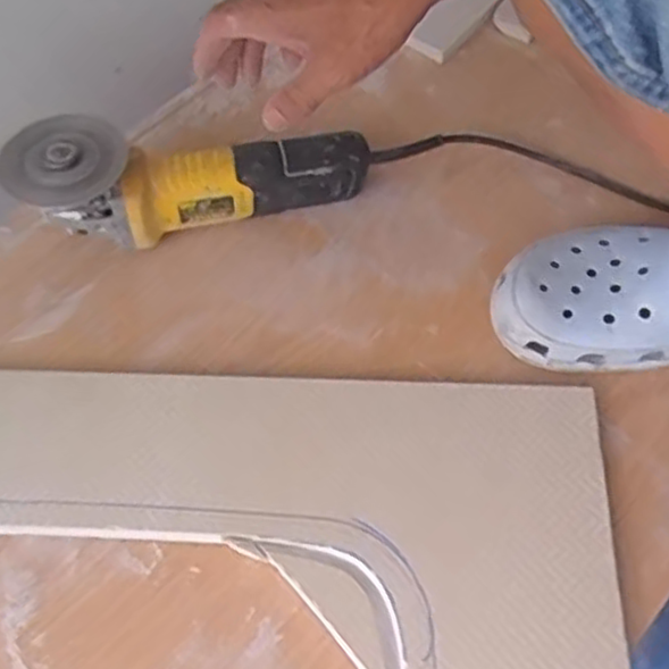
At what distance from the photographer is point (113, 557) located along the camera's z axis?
556 mm

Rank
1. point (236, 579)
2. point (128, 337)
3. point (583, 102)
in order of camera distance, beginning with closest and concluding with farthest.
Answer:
point (236, 579) < point (128, 337) < point (583, 102)

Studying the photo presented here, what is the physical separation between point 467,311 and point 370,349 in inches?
3.47

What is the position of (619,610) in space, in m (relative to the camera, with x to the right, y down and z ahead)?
(0.179, 0.174, 0.512)

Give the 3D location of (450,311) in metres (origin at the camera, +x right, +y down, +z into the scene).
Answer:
(0.095, -0.019, 0.656)

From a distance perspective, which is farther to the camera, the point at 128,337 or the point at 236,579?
the point at 128,337

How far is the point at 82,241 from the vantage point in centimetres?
69.1

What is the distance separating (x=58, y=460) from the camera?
0.564 metres

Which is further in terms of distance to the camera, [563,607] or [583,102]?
[583,102]

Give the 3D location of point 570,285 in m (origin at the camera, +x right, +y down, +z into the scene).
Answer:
(0.177, -0.037, 0.604)

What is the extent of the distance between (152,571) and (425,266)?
0.329 metres

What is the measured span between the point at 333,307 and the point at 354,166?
12.4 centimetres

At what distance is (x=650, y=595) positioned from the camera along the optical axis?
1.754 feet

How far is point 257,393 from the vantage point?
60.2 cm

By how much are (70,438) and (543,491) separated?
1.115 feet

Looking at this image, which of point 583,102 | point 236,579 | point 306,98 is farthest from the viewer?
point 583,102

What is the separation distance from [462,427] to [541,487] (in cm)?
6.8

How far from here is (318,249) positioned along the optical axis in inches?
27.20

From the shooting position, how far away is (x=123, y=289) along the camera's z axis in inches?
26.08

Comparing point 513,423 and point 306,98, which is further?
point 513,423

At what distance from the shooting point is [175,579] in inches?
21.60

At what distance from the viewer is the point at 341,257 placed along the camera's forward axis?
683mm

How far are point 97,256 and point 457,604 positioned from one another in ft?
1.354
